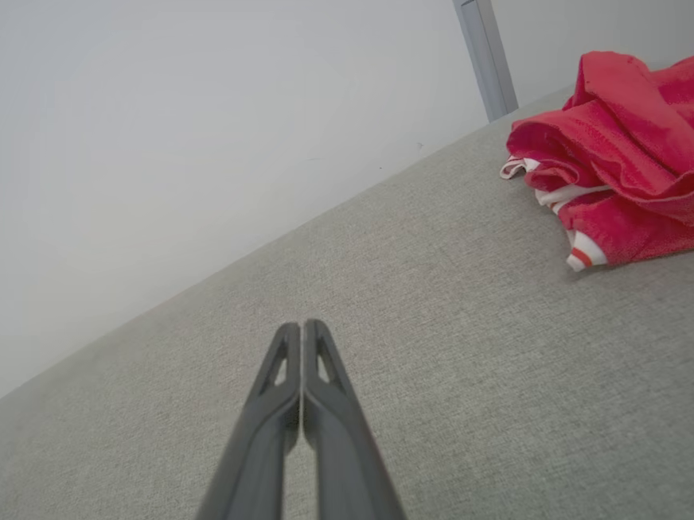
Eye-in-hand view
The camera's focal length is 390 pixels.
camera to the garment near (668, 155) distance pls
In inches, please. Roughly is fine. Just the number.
8

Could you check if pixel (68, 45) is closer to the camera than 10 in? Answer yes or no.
no

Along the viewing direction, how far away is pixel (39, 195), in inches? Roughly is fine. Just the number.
21

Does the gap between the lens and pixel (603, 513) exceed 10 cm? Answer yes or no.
yes

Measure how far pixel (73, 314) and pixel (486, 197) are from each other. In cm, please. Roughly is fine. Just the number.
67

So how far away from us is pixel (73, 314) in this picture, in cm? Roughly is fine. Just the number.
62

